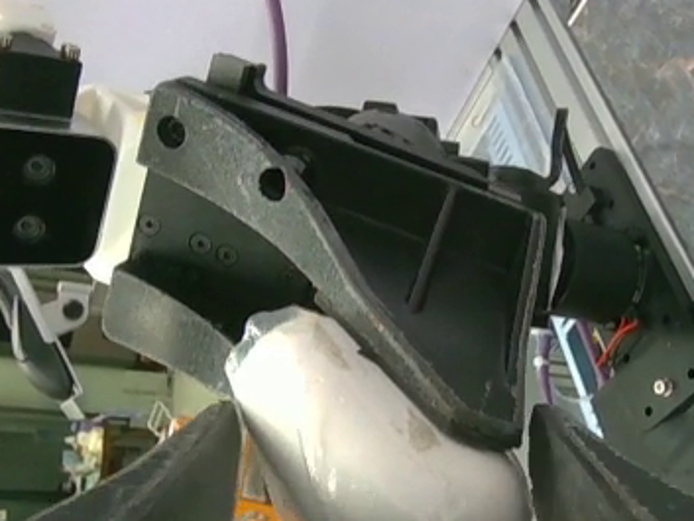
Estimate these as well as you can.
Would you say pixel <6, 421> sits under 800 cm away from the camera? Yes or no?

Yes

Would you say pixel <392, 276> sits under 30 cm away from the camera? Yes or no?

Yes

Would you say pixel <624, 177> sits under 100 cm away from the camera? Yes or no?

Yes

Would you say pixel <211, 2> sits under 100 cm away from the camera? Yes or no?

Yes

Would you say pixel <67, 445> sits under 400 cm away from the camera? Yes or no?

No

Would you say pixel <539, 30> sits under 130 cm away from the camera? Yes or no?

Yes

